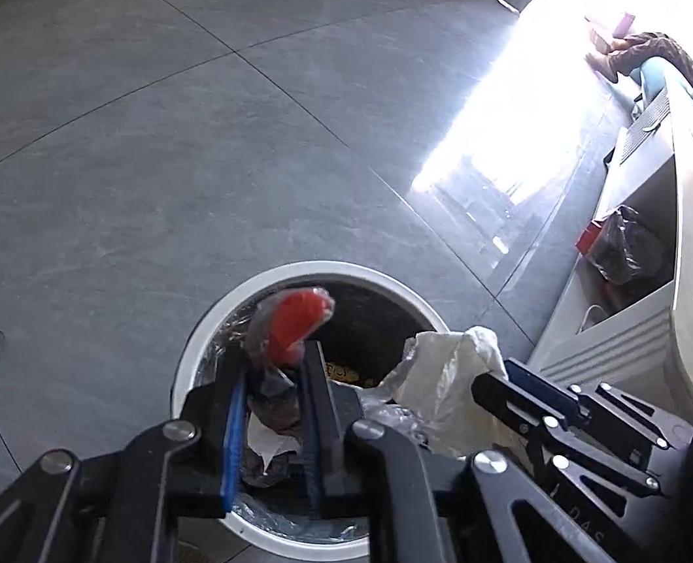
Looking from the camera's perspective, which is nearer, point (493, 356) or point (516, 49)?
point (493, 356)

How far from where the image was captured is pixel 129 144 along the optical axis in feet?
2.040

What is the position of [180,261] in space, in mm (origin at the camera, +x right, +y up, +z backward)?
(-249, 28, -569)

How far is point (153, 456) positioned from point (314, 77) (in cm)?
92.5

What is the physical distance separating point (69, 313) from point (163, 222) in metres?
0.209

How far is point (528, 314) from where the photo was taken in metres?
0.744

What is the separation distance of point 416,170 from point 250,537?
0.728 meters

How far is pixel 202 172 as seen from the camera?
0.644 m

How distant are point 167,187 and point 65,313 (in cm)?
27.1

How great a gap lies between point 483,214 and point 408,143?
22.2 centimetres

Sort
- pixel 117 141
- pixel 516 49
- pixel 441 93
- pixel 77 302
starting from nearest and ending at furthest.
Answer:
pixel 77 302
pixel 117 141
pixel 441 93
pixel 516 49

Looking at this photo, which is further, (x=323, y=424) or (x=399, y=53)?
(x=399, y=53)

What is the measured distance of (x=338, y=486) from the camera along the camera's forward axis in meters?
0.072

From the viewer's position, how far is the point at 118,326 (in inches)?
19.65

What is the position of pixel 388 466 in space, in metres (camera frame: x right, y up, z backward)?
(0.009, -0.036, -0.073)

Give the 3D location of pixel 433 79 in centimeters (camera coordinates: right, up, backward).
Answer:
(25.9, 54.3, -98.9)

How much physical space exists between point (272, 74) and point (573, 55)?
173.1cm

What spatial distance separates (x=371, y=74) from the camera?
0.910 metres

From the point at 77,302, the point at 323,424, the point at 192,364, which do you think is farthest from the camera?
the point at 77,302

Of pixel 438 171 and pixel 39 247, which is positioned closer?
pixel 39 247

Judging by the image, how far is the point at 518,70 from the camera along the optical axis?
1220 mm

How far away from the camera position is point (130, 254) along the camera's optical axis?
546 mm

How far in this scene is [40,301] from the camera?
467 millimetres
